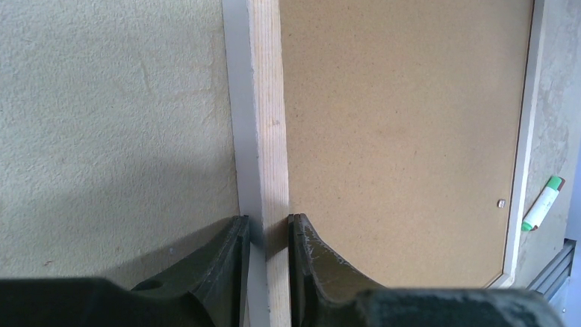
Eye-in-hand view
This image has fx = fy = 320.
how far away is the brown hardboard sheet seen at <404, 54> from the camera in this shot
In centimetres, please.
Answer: 20.2 centimetres.
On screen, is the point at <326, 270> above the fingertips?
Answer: No.
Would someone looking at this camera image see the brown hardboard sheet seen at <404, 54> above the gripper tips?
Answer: Yes.
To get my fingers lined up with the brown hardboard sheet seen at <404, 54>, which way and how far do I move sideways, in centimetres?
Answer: 8.2 centimetres right.
